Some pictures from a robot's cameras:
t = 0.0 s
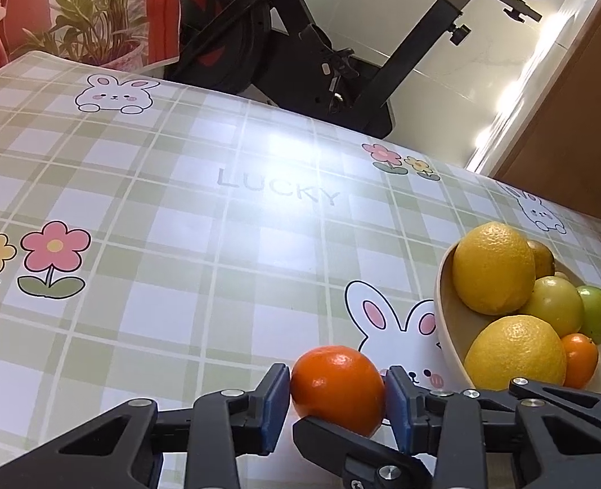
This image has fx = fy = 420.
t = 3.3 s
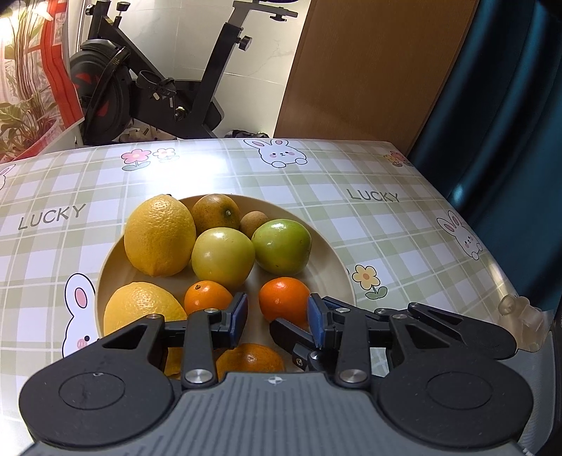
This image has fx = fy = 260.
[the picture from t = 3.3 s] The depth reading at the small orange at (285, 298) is 16 centimetres.
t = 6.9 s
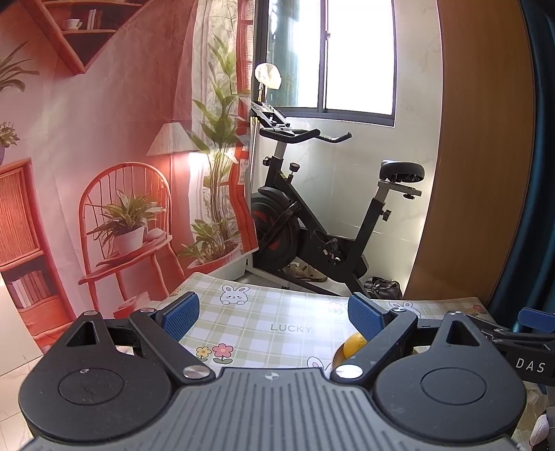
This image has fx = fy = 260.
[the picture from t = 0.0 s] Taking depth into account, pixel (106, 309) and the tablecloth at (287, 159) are 19 centimetres apart.
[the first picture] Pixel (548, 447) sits 6 centimetres from the camera.
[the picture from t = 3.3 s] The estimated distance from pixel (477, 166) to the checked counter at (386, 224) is 30 centimetres.
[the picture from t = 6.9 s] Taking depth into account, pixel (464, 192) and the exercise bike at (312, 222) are 78 centimetres apart.
